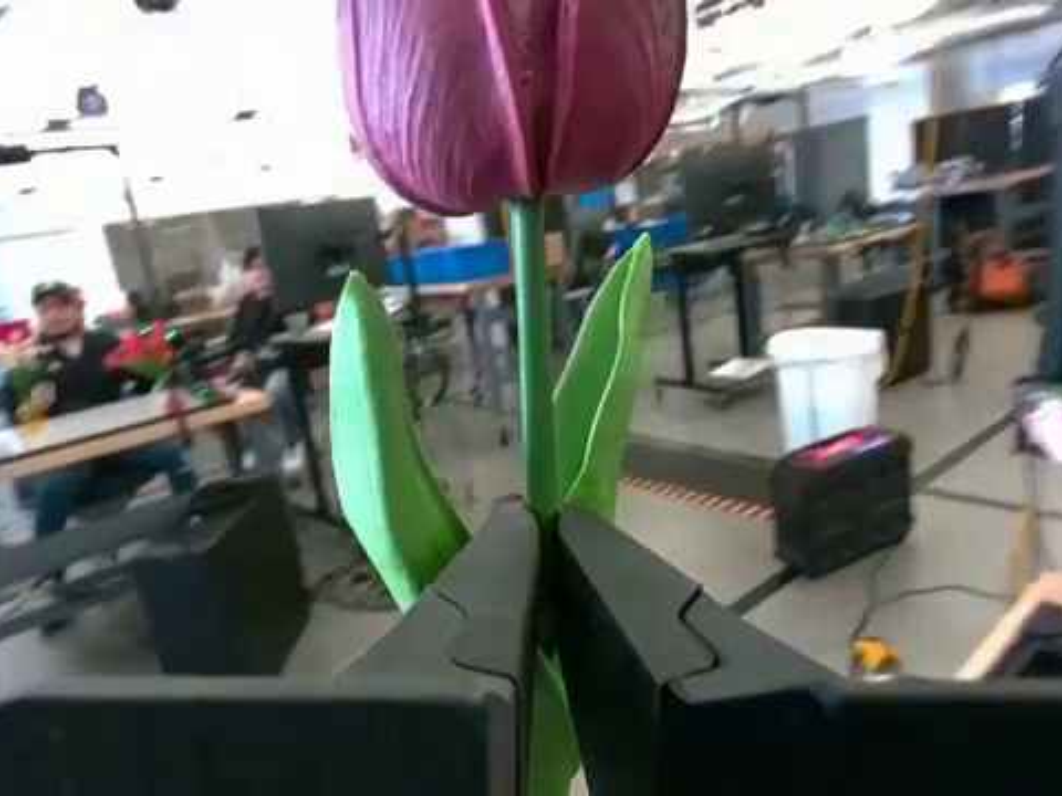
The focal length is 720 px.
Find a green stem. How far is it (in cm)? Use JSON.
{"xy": [525, 208], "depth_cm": 9.4}
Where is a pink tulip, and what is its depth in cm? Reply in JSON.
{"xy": [509, 91], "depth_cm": 8.4}
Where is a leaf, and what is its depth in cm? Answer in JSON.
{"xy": [397, 507], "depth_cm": 10.6}
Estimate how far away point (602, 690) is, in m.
0.072
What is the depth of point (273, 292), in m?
2.888
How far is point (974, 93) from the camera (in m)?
4.810
